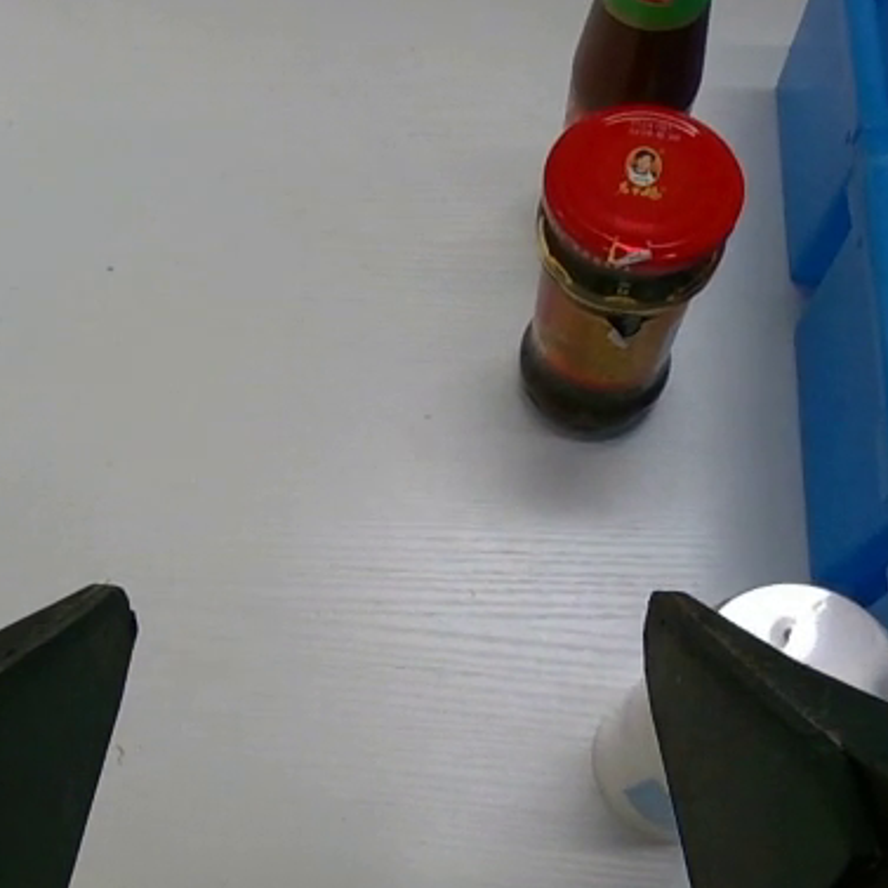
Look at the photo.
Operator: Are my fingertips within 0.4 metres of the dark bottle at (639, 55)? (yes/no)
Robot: yes
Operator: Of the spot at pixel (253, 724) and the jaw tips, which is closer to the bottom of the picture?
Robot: the spot at pixel (253, 724)
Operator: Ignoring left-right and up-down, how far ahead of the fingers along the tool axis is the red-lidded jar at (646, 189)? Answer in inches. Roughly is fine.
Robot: 7 inches
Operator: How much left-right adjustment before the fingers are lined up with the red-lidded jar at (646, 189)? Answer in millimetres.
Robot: right 79 millimetres
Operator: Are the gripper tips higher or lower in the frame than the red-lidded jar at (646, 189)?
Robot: lower
